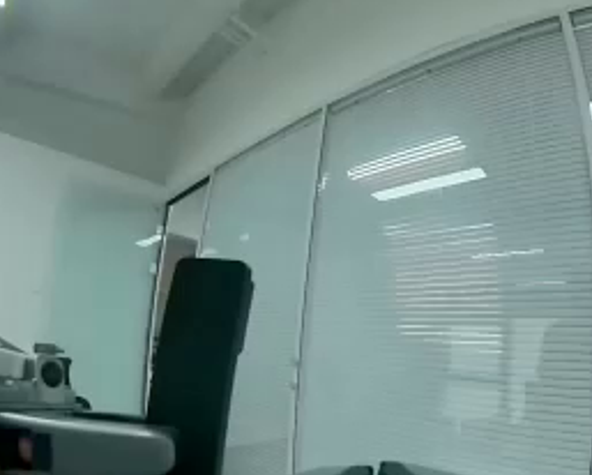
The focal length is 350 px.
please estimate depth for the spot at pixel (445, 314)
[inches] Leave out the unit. 36.7
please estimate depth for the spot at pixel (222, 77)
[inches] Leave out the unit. 118.7
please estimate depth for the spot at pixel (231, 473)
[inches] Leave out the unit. 60.4
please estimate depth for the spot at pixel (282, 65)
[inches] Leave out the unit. 85.8
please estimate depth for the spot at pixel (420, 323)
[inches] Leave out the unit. 38.9
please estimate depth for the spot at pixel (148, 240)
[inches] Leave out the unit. 125.8
